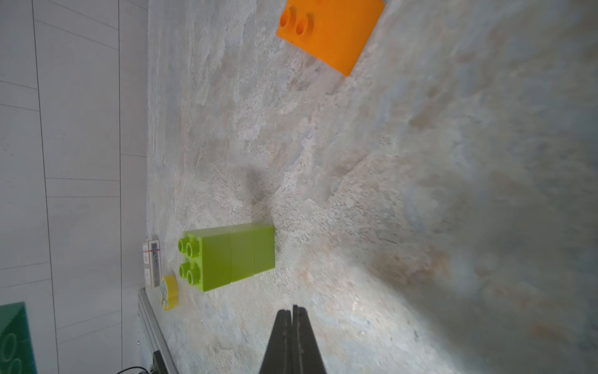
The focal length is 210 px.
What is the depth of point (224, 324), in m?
0.237
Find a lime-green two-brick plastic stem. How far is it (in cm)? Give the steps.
Location: (227, 253)
Opposite edges: (184, 262), (274, 251)
Apparent size = √((274 - 184)² + (262 - 251)²) = 91 px
Physical size ≈ 6.3 cm
Depth = focal length × physical size / apparent size = 210 × 6.3 / 91 = 14.5 cm
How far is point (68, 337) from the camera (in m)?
0.521
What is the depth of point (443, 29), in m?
0.085
